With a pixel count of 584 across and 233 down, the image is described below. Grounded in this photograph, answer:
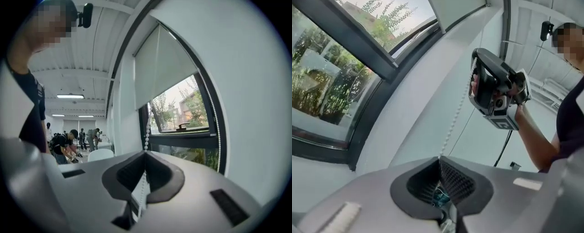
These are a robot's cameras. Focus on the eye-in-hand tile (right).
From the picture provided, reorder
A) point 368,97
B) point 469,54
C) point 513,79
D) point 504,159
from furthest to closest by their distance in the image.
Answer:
point 504,159, point 368,97, point 469,54, point 513,79

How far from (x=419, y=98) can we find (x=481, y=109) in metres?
0.210

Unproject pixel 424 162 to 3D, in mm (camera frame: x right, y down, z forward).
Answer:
(-15, 52, 88)

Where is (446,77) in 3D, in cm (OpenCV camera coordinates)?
(3.2, -14.3, 29.0)

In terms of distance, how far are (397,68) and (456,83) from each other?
0.302 metres

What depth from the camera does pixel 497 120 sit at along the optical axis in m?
0.167

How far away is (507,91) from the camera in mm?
155

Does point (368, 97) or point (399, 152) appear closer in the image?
point (399, 152)

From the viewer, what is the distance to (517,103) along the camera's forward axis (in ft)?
0.453

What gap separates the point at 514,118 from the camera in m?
0.133

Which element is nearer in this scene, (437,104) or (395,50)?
(437,104)

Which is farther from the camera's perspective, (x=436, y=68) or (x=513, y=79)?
(x=436, y=68)

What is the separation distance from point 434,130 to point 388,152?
0.726ft

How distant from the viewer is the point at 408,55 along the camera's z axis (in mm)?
380

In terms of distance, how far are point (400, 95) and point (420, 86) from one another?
0.104 metres

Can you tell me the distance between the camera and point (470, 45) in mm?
306

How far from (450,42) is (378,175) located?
0.553 meters

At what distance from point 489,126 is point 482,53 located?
5.427ft

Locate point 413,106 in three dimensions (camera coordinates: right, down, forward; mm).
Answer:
(-87, -39, 299)

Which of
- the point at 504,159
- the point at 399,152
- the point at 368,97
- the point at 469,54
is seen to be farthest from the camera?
the point at 504,159

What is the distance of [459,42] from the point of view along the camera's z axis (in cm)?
33.6

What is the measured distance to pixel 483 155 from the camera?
1354 millimetres

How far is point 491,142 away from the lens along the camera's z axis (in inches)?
53.85
